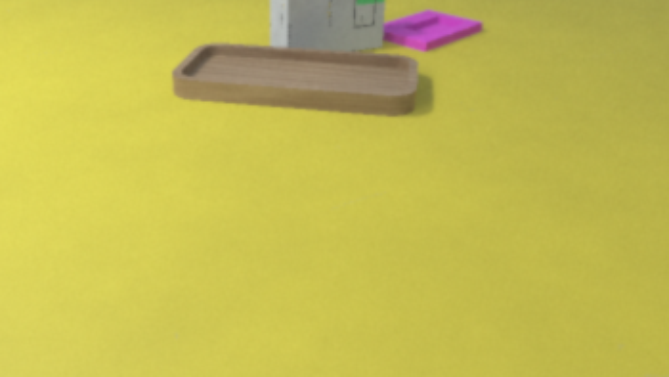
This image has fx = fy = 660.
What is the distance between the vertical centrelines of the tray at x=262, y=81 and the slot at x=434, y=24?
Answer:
177 mm
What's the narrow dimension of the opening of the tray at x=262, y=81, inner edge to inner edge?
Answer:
70 mm
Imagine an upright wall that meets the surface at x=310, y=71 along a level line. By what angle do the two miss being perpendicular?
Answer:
1°
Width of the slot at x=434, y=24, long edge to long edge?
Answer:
30 mm
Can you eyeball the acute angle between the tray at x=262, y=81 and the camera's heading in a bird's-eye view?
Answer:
84°
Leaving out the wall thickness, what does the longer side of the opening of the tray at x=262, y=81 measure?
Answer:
154 mm
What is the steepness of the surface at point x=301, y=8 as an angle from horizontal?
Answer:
90°
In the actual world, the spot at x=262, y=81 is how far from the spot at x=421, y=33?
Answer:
170 mm
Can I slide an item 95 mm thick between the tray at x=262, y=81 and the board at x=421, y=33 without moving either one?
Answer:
Nope
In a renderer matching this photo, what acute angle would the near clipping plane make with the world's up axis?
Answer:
30°
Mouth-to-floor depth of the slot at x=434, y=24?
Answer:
7 mm
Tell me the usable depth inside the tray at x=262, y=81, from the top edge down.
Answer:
8 mm
